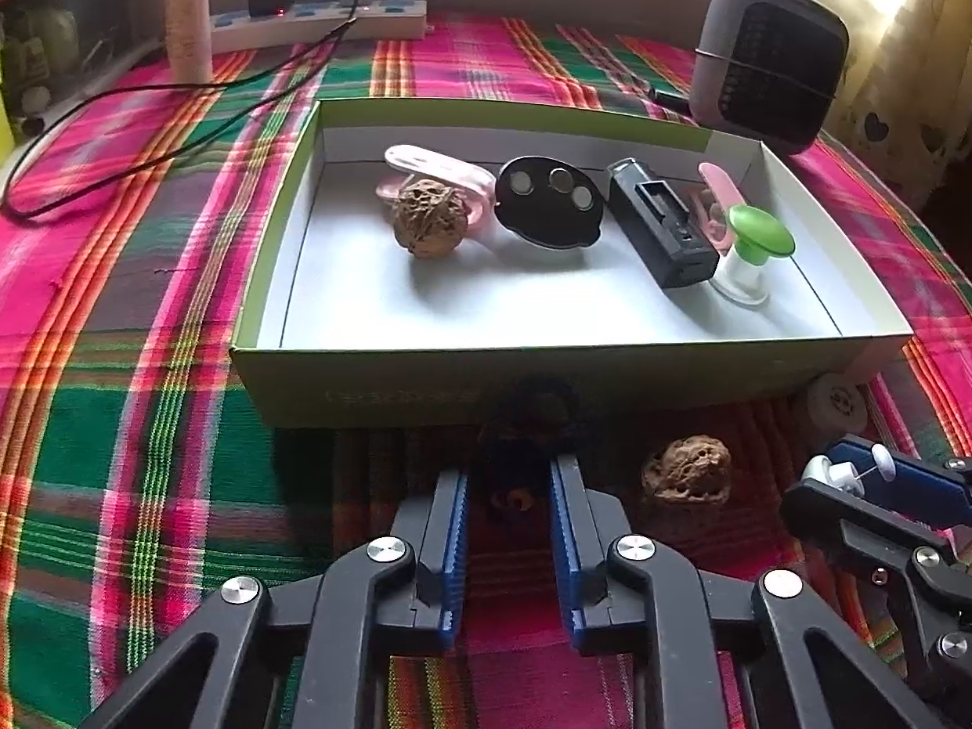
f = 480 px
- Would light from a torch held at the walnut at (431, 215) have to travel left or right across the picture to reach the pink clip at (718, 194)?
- Right
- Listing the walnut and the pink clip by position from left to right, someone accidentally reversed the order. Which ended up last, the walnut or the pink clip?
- The walnut
